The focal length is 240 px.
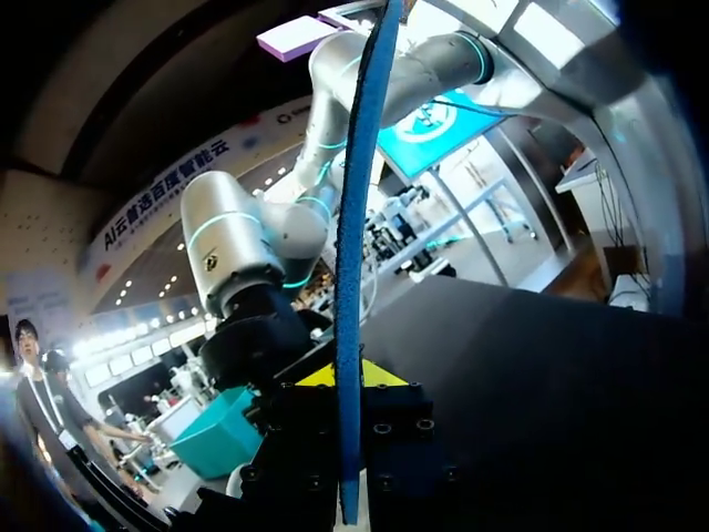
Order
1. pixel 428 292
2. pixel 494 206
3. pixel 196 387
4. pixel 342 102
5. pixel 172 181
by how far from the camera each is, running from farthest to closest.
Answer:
pixel 172 181 > pixel 196 387 > pixel 494 206 > pixel 428 292 > pixel 342 102

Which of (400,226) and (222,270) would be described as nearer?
(222,270)

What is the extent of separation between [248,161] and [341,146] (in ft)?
18.44

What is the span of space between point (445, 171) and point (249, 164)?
4.41 meters

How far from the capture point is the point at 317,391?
0.08 m

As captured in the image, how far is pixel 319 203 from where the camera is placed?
55.2 cm

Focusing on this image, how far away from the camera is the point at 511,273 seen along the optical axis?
1.85 meters

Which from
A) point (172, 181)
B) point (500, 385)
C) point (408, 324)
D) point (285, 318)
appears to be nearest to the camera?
point (285, 318)

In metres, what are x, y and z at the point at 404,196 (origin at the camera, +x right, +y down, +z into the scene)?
(0.686, -0.984, 2.932)

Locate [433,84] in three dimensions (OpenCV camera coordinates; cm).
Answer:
(12.3, -28.4, 25.7)

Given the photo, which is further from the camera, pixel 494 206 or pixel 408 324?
pixel 494 206

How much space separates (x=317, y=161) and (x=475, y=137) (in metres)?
1.34

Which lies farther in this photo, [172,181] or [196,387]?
[172,181]

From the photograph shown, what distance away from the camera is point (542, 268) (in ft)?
4.63

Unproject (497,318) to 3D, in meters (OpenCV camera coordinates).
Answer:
(0.261, 0.085, 0.358)

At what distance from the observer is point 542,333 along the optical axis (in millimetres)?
239

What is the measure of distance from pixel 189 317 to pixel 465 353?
6.90 m

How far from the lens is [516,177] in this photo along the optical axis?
1378mm

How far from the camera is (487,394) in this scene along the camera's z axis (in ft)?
0.76

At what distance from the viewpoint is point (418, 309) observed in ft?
2.32

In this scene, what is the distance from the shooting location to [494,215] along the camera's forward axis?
2599 mm

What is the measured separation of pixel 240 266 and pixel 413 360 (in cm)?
38.8

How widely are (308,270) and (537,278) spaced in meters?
1.78
